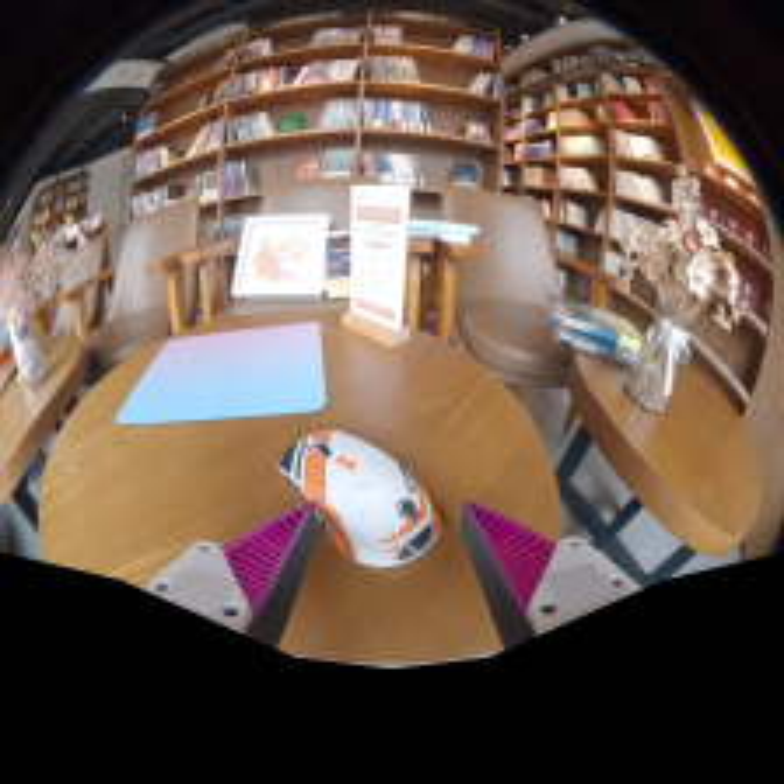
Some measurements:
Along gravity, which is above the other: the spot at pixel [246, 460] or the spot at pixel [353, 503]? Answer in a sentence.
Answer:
The spot at pixel [353, 503] is higher.
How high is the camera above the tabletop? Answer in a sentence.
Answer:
It's 19.0 cm up.
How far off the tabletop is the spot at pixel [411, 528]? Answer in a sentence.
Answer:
Its height is 3.3 cm.
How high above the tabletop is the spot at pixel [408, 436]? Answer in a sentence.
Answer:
Its height is 0.0 cm.
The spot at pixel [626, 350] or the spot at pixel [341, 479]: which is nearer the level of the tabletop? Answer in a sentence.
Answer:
It's the spot at pixel [626, 350].
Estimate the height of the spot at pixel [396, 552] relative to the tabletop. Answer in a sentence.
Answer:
Its height is 2.4 cm.
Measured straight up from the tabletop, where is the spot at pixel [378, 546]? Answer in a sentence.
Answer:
Its height is 2.8 cm.
